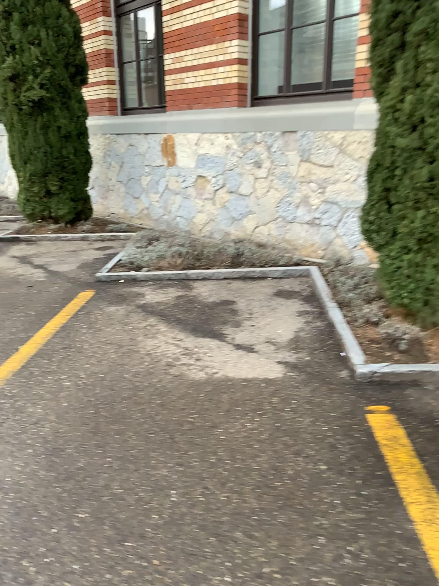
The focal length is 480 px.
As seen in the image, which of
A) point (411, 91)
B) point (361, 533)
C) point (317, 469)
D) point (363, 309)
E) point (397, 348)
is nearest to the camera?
point (361, 533)

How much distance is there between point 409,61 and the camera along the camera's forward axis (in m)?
2.70

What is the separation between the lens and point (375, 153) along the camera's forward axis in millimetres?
3076

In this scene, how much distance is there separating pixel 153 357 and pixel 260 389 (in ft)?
2.82

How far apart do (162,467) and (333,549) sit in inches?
32.6

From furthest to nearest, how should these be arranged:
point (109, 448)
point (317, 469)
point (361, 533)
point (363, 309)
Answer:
point (363, 309) → point (109, 448) → point (317, 469) → point (361, 533)

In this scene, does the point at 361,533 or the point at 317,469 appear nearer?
the point at 361,533

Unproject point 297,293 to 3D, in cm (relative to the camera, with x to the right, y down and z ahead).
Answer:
(73, 6, 450)

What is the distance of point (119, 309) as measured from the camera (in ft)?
14.1

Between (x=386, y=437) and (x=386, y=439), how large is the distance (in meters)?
0.02

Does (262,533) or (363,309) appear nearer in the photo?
(262,533)

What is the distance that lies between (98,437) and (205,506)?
747mm

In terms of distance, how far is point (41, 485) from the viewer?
6.95 feet

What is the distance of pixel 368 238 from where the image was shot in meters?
3.27

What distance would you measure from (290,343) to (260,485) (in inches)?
58.6

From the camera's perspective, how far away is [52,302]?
4.56 metres

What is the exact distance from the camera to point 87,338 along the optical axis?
3.69 m

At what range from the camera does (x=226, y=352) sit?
336 cm

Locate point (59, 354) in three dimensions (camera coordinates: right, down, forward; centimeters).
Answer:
(-113, 48, 343)

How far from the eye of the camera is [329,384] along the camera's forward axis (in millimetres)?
2863

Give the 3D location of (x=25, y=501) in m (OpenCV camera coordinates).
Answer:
(-0.81, 0.90, 2.03)

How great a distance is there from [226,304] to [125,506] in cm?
250
